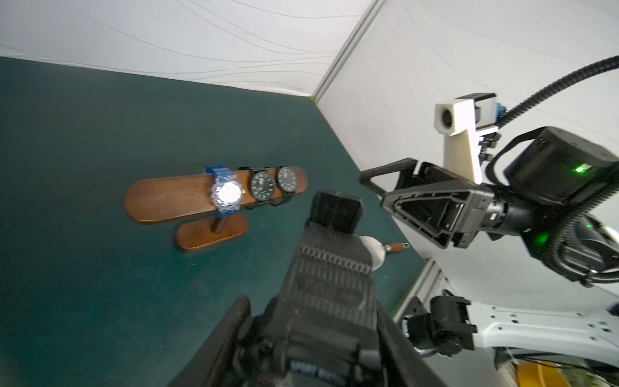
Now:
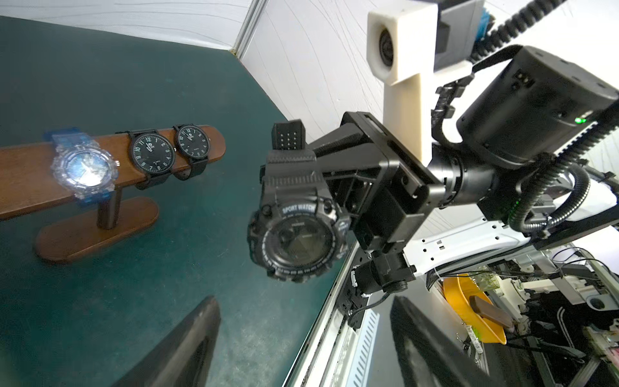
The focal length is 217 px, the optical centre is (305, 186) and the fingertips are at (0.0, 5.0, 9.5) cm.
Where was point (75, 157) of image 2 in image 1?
[224, 185]
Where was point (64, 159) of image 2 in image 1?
[219, 186]
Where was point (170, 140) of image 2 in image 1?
[273, 177]
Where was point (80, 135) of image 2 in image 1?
[227, 170]
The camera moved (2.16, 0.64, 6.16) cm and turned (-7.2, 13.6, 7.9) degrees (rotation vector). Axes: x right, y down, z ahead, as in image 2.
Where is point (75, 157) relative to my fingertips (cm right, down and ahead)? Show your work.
Match in image 1: (224, 185)
Lens distortion: small
Corrected for the turn = (224, 185) rotated by (7.2, -13.6, -7.9) degrees = (156, 172)
Shift in x = 156 - 75 = 81 px
Pixels from centre = 156 - 305 = -149 px
Depth = (focal length * move right - pixels from centre * move ahead) / shift = (217 * 2.16 - (-149) * 6.16) / 81 = (468.72 - (-917.84)) / 81 = 1386.56 / 81 = 17.1 cm
Right of the camera: about -18.2 cm
Down from the camera: about -2.1 cm
From the fingertips = (right, down, depth) - fingertips = (-18.2, -2.1, 17.1) - (0.0, 5.0, 9.5) = (-18.2, -7.1, 7.6) cm
Would closing now pinch that exact spot? no
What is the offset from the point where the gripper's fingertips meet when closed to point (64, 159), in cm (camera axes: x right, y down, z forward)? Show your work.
Match in image 1: (219, 186)
Lens distortion: small
Corrected for the turn = (219, 186) rotated by (7.2, -13.6, -7.9) degrees = (150, 174)
Shift in x = 150 - 64 = 86 px
Pixels from centre = 150 - 305 = -155 px
Depth = (focal length * move right - pixels from centre * move ahead) / shift = (217 * 2.16 - (-155) * 6.16) / 86 = (468.72 - (-954.8)) / 86 = 1423.52 / 86 = 16.6 cm
Right of the camera: about -18.5 cm
Down from the camera: about -1.9 cm
From the fingertips = (right, down, depth) - fingertips = (-18.5, -1.9, 16.6) - (0.0, 5.0, 9.5) = (-18.5, -6.9, 7.1) cm
Would closing now pinch that exact spot? no
